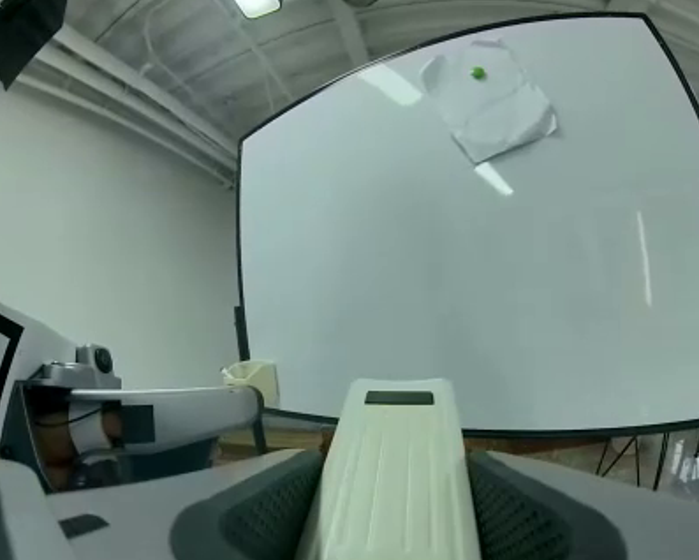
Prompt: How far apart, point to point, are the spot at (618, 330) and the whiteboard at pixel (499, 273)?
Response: roughly 234 mm

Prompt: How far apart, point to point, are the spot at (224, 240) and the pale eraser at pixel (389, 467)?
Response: roughly 2885 mm

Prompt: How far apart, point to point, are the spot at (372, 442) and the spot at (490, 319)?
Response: roughly 417 mm

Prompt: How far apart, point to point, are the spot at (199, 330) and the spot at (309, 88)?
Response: roughly 2168 mm

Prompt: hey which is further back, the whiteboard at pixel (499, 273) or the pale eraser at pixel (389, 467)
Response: The whiteboard is further away.

